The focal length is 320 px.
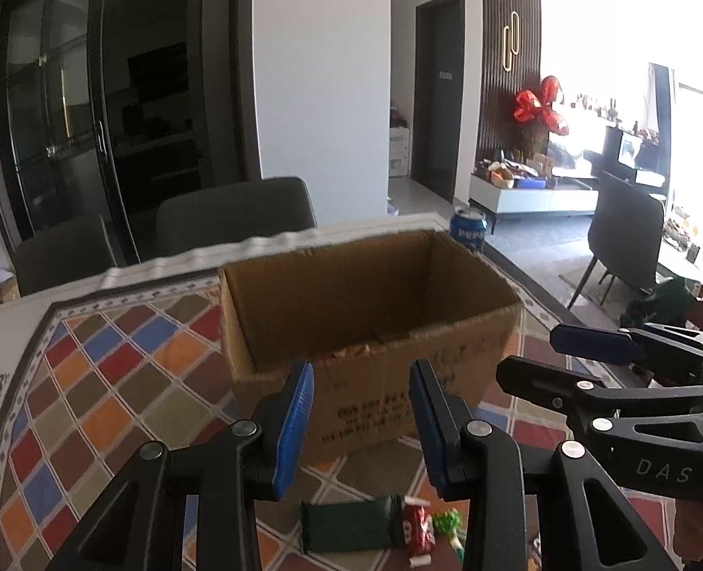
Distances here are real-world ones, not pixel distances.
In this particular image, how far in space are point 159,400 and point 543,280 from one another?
211.2cm

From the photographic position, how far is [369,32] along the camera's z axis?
1.073 meters

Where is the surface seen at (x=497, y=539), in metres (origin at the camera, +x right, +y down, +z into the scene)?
(0.027, 0.047, 0.041)

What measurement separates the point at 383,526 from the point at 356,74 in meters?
1.475

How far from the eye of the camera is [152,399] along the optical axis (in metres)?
0.327

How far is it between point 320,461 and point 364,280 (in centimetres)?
19.3

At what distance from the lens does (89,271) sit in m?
0.637

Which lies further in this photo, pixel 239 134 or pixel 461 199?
pixel 461 199

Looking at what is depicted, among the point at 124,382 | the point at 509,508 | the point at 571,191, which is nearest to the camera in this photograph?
the point at 509,508

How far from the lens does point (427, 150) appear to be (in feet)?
10.819

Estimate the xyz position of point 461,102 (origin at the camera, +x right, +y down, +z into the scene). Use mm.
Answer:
(1009, -1699, 2508)

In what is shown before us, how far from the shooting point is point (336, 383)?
204 mm

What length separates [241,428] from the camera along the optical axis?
0.077 meters

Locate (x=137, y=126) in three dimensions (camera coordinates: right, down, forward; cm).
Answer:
(-223.1, -164.4, 249.3)

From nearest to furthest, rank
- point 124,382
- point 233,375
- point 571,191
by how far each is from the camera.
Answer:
point 233,375
point 124,382
point 571,191

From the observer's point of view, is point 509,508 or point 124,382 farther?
point 124,382

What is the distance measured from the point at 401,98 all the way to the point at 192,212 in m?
3.479

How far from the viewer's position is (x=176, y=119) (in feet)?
8.534

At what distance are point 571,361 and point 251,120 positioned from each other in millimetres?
1336

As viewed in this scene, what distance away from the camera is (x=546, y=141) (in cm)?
224.8

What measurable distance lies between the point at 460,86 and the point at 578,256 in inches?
71.96

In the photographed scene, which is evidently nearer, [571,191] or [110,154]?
[110,154]

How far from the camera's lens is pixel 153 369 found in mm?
369
